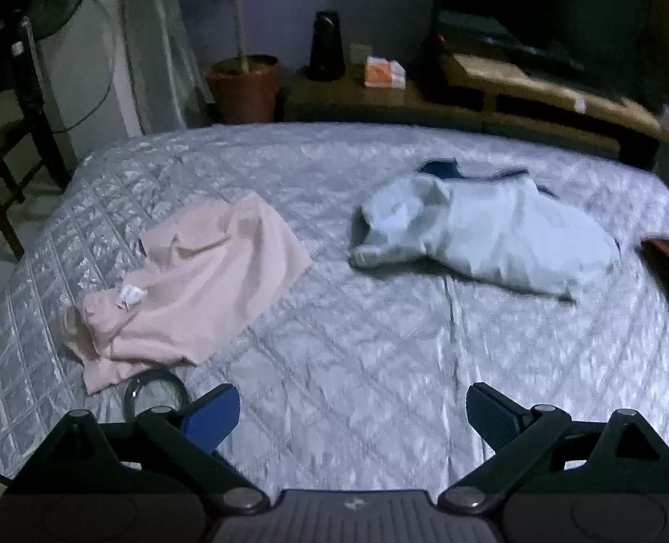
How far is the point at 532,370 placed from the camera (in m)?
0.35

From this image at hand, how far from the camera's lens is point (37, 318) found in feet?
1.28

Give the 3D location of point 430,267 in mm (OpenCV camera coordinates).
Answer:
(114, -5, 443)

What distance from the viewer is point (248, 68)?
3.502 feet

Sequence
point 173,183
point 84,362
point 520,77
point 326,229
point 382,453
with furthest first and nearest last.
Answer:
point 520,77 > point 173,183 > point 326,229 > point 84,362 > point 382,453

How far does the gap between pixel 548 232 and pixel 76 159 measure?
4.961ft

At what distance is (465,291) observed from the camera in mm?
421

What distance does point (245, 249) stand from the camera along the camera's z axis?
448mm

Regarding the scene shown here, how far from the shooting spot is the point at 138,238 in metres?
0.48

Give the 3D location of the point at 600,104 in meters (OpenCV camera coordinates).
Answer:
(0.872, -0.582, 0.945)

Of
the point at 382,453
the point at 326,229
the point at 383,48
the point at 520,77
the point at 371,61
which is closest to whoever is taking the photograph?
the point at 382,453

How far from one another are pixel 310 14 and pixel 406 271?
4.057 ft

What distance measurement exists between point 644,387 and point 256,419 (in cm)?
44.3

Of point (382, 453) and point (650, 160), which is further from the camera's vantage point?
point (650, 160)

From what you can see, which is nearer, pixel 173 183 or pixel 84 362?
pixel 84 362

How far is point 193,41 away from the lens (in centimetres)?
122.8

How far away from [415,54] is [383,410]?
4.587 ft

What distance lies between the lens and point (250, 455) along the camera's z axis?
0.993ft

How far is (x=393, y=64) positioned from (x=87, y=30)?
99.4cm

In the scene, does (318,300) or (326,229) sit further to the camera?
(326,229)

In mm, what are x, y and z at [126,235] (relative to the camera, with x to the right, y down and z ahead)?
(-296, -56, 484)

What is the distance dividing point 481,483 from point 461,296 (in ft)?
1.23

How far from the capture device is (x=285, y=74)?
50.62 inches
